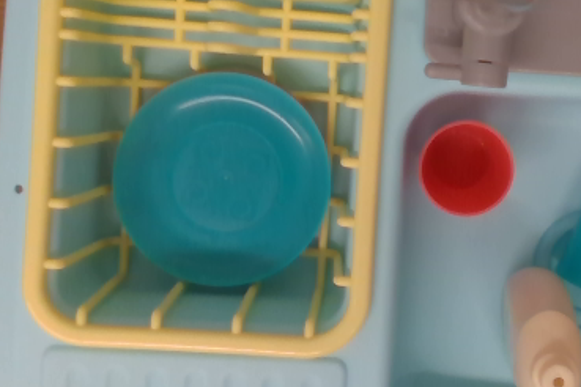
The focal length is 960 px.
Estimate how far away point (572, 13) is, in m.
0.384
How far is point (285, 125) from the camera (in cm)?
43.9
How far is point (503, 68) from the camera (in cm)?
35.2
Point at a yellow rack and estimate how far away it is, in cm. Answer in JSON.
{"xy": [298, 33], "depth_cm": 43.1}
